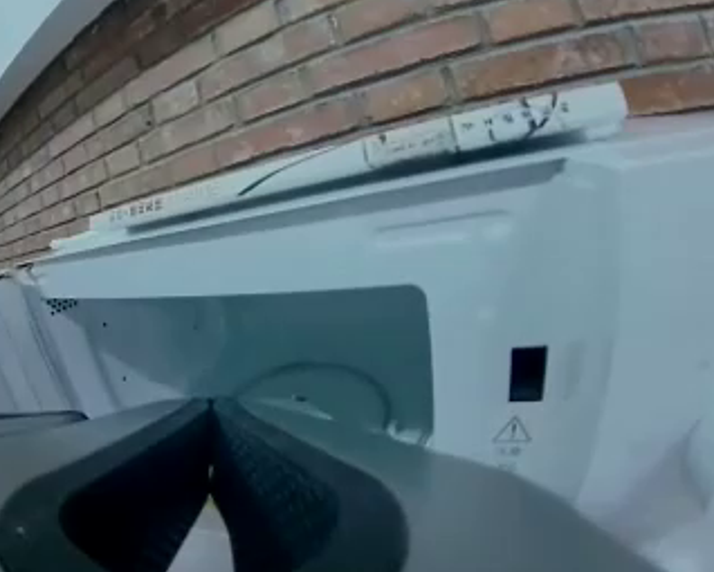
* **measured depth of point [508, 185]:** 9.9 cm
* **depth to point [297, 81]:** 42.8 cm
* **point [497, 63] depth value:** 37.9 cm
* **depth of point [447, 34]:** 37.4 cm
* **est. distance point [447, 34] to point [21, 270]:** 52.8 cm
